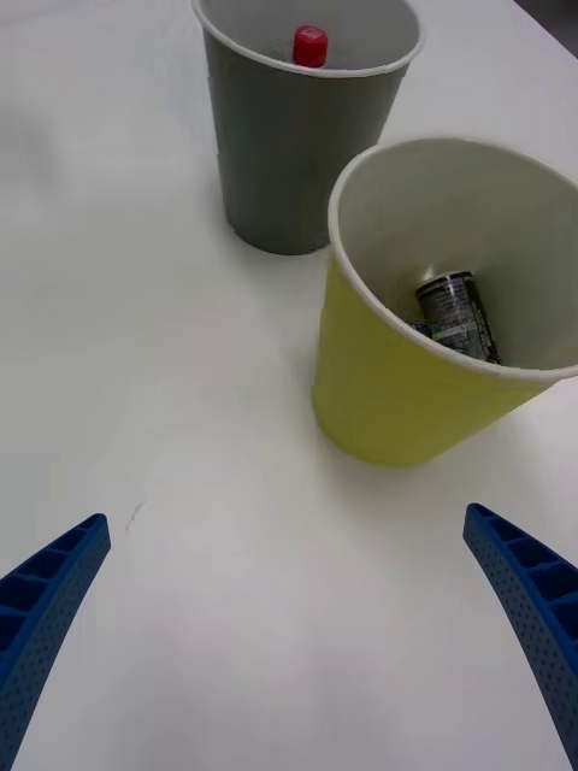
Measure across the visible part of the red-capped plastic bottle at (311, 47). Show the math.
True span ~ 3.0 cm
Endpoints: (294, 46), (327, 49)
Apparent span = sqrt((327 - 294)**2 + (49 - 46)**2) = 33 px
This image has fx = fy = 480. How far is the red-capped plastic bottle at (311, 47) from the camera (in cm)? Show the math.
Depth = focal length * true span / apparent span = 480 * 3.0 / 33 = 43.6 cm
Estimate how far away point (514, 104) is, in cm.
80.0
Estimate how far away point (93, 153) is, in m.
0.608
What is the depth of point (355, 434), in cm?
41.1
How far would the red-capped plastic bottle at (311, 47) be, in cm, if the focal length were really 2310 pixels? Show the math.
Depth = focal length * true span / apparent span = 2310 * 3.0 / 33 = 210.0 cm
